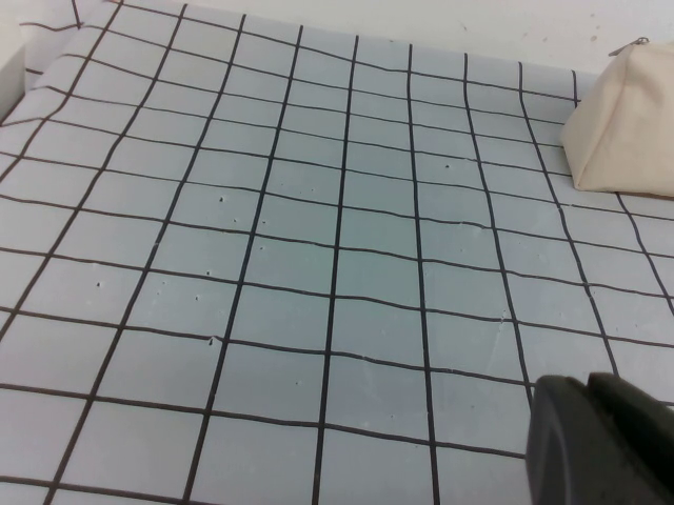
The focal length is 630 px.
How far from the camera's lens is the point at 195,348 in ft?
1.193

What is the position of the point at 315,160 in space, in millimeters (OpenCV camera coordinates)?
(-14, -83, 522)

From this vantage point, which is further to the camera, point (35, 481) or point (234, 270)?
point (234, 270)

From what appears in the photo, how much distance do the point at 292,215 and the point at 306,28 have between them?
0.315 meters

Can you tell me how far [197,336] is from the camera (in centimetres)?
37.0

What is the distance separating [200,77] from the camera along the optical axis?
0.591 metres

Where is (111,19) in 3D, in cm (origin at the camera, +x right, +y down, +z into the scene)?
(-22.2, -24.2, 64.2)

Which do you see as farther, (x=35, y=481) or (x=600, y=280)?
(x=600, y=280)

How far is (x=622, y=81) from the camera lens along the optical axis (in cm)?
49.8

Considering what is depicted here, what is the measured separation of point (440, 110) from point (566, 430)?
0.557 meters

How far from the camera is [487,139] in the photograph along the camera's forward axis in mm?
589

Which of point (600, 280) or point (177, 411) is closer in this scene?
point (177, 411)

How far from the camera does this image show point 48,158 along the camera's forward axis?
0.469 meters

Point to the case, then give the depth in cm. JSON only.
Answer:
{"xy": [623, 126], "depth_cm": 51.3}

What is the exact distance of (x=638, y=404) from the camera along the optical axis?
0.098 meters

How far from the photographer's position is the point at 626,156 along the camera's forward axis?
1.727 feet

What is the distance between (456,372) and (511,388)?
0.033 metres

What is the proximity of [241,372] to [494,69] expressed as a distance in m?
0.479
